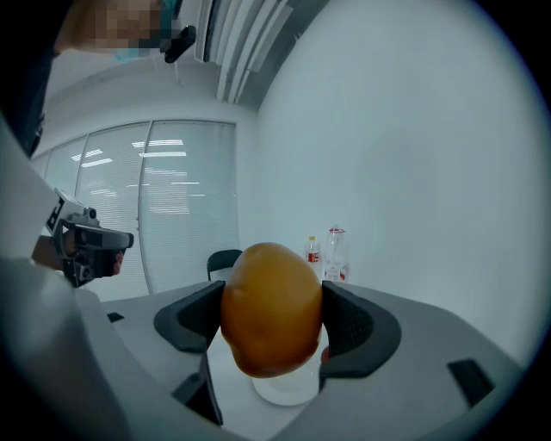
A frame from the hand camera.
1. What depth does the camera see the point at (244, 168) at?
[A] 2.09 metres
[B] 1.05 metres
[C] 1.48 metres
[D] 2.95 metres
C
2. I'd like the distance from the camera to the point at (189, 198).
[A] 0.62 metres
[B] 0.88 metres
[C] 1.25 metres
C
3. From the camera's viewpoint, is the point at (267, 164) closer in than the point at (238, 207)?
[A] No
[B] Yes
B
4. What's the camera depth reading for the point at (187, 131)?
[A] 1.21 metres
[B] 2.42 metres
A
